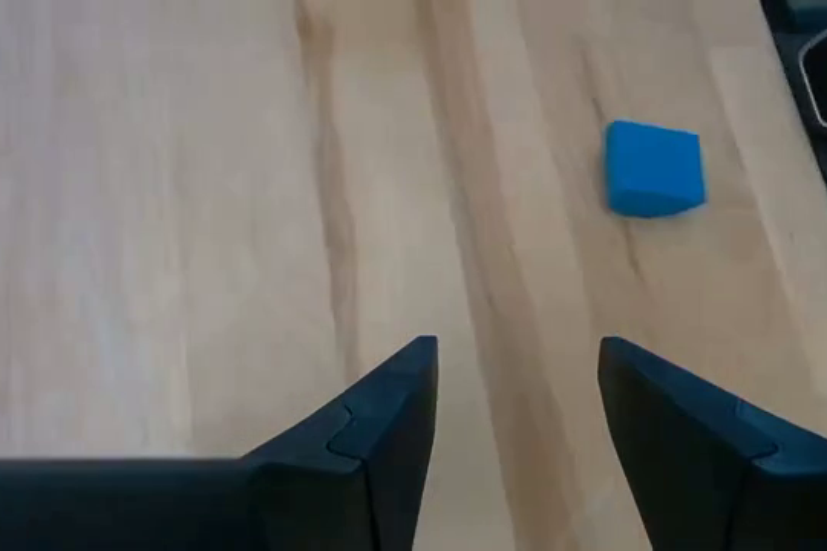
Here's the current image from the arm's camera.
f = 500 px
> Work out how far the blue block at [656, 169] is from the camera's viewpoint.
7.4 in
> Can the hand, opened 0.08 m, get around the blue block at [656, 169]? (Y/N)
Y
